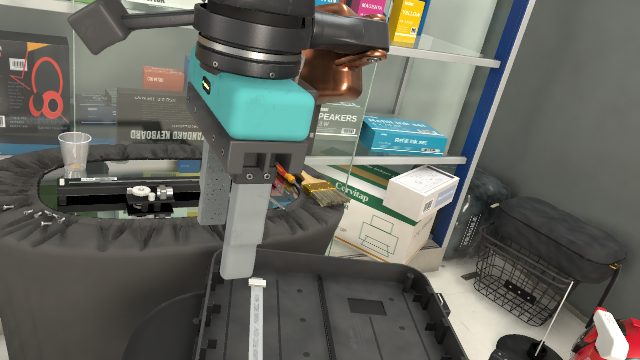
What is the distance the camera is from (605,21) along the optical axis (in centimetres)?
145.4

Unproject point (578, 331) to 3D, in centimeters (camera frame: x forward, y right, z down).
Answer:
(148.2, 80.2, 47.0)

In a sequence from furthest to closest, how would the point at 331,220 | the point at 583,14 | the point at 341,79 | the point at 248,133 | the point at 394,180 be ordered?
the point at 583,14 > the point at 394,180 > the point at 331,220 > the point at 341,79 > the point at 248,133

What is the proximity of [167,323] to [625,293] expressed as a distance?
4.596 feet

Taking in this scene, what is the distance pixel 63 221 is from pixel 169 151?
1.043ft

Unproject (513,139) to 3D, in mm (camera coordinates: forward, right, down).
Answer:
(1759, 712, -149)

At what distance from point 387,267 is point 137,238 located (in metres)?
0.356

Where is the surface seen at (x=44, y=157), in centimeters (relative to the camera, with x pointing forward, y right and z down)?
(81.9, -47.2, -3.9)

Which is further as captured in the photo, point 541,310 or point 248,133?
point 541,310

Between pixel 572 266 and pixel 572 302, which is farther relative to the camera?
pixel 572 302

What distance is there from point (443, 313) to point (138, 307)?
0.424m

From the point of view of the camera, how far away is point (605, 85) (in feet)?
4.783

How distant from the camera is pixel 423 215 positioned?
1304mm

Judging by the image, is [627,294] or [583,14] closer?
[627,294]

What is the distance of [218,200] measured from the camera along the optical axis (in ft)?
1.191

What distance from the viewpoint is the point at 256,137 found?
25.8cm

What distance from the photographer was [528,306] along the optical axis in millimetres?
1546

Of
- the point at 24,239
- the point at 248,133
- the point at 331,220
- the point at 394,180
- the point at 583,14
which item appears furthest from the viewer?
the point at 583,14

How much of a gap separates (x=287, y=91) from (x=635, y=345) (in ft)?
3.876

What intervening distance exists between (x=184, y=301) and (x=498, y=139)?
1.527 metres

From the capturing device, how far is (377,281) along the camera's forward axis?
698 millimetres

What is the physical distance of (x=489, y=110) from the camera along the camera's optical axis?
1396 millimetres

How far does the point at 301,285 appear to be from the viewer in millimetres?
654
